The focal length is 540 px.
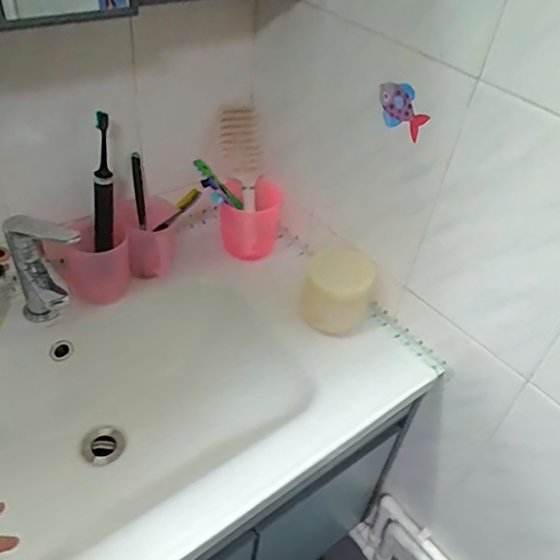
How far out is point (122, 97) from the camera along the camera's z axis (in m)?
0.709

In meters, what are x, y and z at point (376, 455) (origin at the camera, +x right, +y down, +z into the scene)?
(0.152, 0.278, 0.854)

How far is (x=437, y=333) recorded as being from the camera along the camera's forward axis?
74.9 centimetres

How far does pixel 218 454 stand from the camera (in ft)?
2.410

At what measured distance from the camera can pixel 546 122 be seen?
1.739ft

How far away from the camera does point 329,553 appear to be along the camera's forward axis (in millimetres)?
1085

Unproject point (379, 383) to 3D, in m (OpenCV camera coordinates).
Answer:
(0.134, 0.139, 0.725)

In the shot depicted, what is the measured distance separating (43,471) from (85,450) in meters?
0.067

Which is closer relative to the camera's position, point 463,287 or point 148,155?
point 463,287

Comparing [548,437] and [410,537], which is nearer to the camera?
[548,437]

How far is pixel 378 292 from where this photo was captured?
2.628 ft

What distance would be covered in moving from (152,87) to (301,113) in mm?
220

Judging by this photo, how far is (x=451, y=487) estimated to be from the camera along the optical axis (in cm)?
81.8

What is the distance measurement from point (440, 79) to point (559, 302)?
0.275 m

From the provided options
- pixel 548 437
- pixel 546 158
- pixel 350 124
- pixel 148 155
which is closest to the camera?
pixel 546 158

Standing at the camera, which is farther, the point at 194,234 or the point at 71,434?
the point at 194,234

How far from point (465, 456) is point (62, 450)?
0.576m

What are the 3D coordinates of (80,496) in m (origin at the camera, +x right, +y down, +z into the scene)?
(-0.265, 0.288, 0.718)

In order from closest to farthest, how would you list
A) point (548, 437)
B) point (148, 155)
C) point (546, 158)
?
1. point (546, 158)
2. point (548, 437)
3. point (148, 155)

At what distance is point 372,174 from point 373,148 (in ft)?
0.125

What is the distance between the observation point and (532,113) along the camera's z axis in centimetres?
53.8

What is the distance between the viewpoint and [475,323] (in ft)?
2.236

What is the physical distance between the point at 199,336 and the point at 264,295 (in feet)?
0.408
